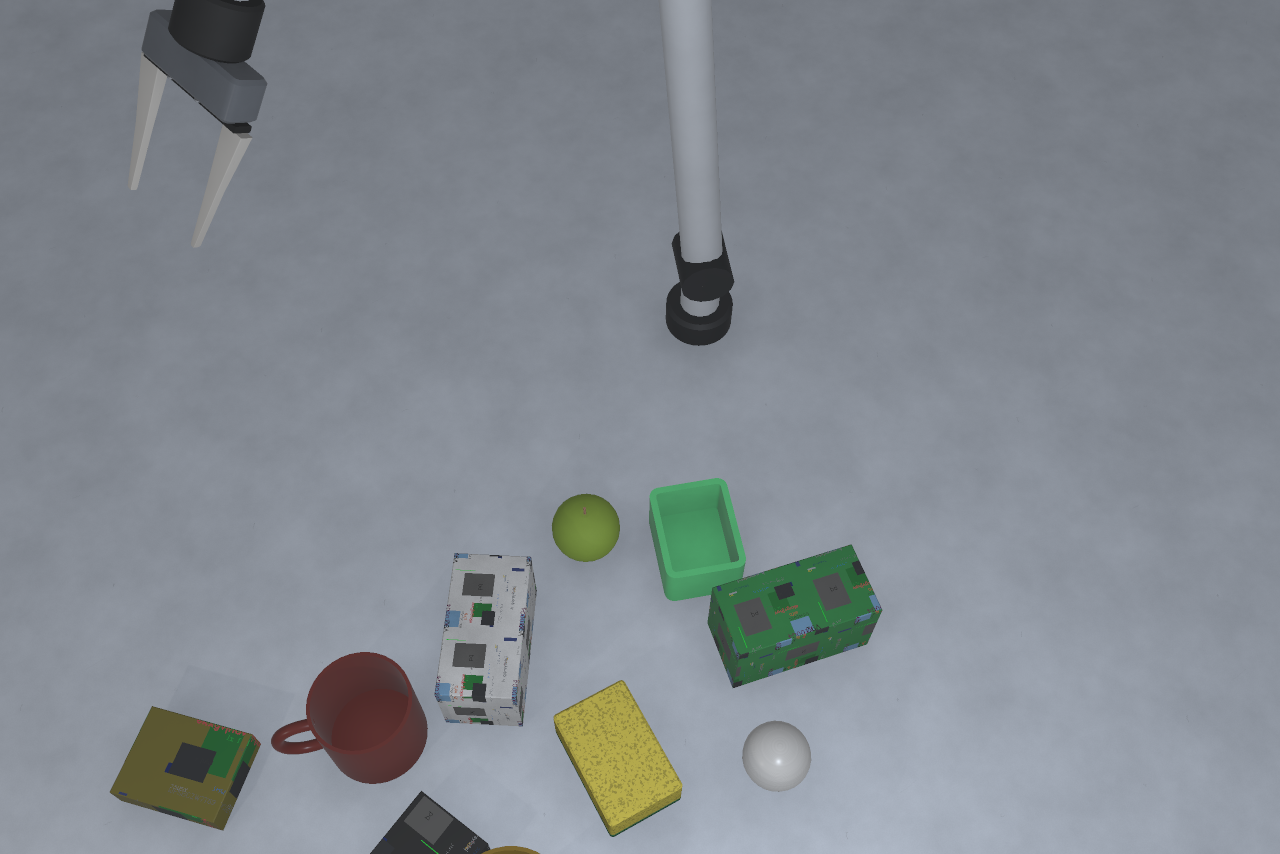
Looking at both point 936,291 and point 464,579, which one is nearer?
point 464,579

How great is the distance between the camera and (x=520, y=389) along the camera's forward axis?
48.21 inches

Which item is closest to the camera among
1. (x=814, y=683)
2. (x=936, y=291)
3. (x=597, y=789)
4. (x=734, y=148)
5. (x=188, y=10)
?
(x=188, y=10)

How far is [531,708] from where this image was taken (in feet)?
3.459

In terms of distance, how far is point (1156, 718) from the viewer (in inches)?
41.43

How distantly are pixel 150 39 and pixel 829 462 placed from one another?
69.9 cm

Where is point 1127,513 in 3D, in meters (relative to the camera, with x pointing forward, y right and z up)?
(1.155, 0.463, -0.082)

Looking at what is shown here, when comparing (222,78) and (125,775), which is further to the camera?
(125,775)

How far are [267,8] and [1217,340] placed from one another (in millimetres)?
1175

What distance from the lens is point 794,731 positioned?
3.265ft

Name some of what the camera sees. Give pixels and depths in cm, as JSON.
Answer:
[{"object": "mug", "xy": [361, 719], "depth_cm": 104.4}, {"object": "ball", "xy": [776, 756], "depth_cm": 97.8}]

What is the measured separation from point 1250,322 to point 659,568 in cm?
68.3

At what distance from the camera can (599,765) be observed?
0.989 m

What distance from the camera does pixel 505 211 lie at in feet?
4.415

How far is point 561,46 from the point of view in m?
1.482

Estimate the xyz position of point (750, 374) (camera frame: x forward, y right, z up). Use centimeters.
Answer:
(123.5, 11.2, 5.3)

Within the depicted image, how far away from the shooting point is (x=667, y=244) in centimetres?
132.3

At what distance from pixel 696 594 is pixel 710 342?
28.0cm
